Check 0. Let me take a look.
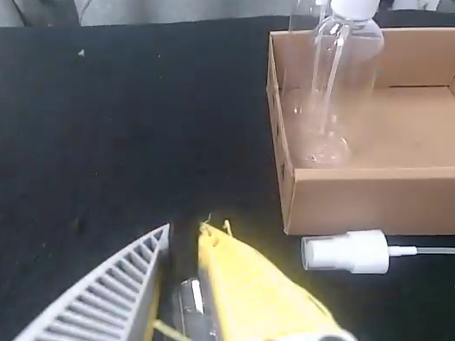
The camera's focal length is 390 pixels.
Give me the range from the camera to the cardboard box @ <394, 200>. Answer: About 21.1 centimetres from the camera.
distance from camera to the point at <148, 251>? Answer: Roughly 11.7 centimetres.
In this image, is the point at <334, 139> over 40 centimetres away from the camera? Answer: No.
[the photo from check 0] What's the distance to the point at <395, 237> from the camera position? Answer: Roughly 23.6 centimetres.
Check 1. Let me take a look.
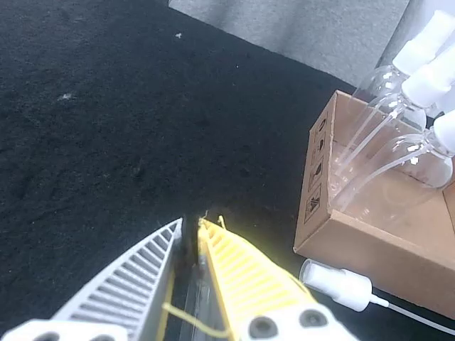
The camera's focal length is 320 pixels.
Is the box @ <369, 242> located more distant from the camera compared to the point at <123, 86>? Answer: No.
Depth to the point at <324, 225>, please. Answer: That's 20.8 centimetres.
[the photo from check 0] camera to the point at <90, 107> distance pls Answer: Maybe 34.3 centimetres.
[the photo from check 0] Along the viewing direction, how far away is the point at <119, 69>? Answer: Maybe 38.6 centimetres.
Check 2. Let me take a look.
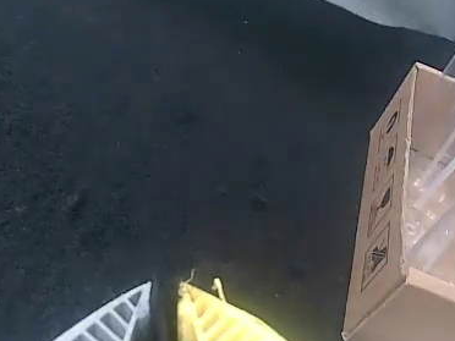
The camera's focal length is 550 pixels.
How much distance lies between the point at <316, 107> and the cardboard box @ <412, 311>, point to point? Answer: Approximately 17.3 centimetres.
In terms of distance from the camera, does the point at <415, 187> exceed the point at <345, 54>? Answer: No.
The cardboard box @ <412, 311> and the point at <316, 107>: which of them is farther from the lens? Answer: The point at <316, 107>, it's more distant.
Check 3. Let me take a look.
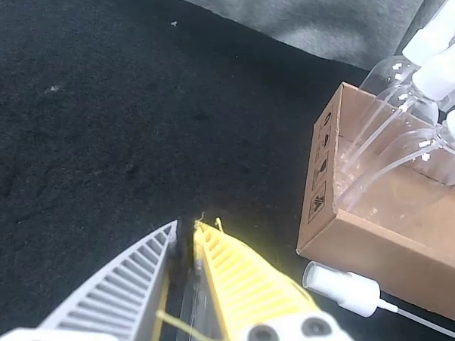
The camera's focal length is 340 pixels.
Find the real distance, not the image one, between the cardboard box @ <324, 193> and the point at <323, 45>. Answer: Straight line: 41.0 centimetres.
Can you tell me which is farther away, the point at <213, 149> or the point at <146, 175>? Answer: The point at <213, 149>.
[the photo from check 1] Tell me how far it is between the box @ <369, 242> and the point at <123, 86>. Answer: About 25.1 centimetres, straight-line.
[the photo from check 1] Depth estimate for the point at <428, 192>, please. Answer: Estimated at 21.6 centimetres.
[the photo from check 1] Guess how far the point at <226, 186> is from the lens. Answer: I'd estimate 26.6 centimetres.
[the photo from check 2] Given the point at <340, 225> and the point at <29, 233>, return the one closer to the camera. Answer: That's the point at <29, 233>.
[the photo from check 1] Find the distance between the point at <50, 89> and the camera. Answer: I'd say 28.1 centimetres.
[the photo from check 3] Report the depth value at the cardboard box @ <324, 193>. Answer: Depth: 23.4 centimetres.
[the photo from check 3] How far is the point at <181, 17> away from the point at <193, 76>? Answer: About 11.7 centimetres.
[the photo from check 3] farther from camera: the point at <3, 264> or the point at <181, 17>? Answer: That's the point at <181, 17>.
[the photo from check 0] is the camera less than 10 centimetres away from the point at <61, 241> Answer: No.
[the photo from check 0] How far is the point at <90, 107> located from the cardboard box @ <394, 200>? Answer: Close to 25.8 centimetres.
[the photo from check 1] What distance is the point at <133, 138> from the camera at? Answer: Roughly 27.2 centimetres.
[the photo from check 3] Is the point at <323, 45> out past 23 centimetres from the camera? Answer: Yes.
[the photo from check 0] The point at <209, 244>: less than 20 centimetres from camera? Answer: Yes.
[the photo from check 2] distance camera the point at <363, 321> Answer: It's 22.5 centimetres away.
